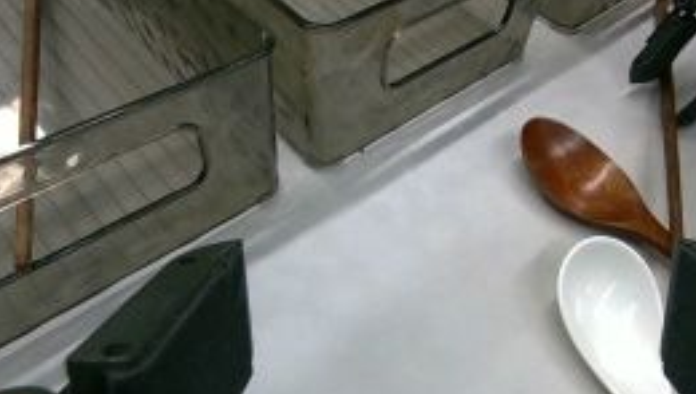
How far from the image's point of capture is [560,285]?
212 millimetres

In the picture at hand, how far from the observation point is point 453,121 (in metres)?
0.292

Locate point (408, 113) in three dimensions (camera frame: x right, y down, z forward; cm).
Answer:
(3.0, -4.0, 28.3)

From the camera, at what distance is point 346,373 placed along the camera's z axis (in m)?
0.208

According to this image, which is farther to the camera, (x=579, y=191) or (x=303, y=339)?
(x=579, y=191)

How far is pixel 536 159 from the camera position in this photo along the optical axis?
0.255 meters

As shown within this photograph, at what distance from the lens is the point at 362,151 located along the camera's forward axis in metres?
0.276

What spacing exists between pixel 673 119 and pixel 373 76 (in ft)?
0.542

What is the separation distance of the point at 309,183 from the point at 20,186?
11.7 centimetres

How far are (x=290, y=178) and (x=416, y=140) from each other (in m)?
0.064

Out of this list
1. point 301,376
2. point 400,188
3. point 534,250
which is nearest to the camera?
point 301,376

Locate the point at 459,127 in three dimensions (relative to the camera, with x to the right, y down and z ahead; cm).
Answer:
(5.6, -3.5, 29.0)

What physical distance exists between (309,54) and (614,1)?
23.7cm

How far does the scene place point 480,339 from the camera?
218 millimetres

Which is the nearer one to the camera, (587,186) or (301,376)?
(301,376)

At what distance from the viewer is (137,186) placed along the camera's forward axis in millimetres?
259

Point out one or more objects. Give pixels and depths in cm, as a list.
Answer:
- white spoon [622,314]: 21.2 cm

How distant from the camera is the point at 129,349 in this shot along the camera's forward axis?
6.9cm
